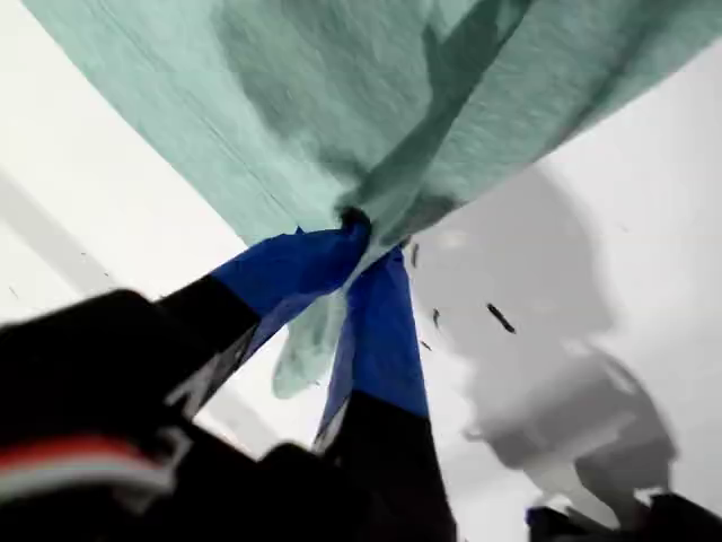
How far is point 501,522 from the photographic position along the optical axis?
11.31 inches

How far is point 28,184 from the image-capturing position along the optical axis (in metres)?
0.241

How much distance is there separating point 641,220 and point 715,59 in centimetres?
4.4

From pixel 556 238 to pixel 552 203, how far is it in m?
0.012

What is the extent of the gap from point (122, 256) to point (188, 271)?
0.111 feet

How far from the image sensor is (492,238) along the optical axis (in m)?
0.175

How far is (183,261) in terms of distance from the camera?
24.1 centimetres

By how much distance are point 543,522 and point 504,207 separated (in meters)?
0.178

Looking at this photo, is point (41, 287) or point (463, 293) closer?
point (463, 293)

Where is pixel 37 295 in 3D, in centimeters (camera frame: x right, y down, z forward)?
(-17.0, 1.3, 29.6)

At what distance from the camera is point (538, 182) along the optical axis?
0.158 meters

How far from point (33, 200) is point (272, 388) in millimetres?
139

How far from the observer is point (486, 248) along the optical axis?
178mm

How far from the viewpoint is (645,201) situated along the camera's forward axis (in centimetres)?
15.1

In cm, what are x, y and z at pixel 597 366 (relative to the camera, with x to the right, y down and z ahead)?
(8.4, 3.3, 19.5)

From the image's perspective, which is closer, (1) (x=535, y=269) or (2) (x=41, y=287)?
(1) (x=535, y=269)

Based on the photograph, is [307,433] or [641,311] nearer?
[641,311]

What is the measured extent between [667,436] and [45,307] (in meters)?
0.301

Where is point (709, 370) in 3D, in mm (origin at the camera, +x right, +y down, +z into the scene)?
(114, 32, 181)

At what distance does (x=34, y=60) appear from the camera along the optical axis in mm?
197

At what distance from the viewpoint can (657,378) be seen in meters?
0.190
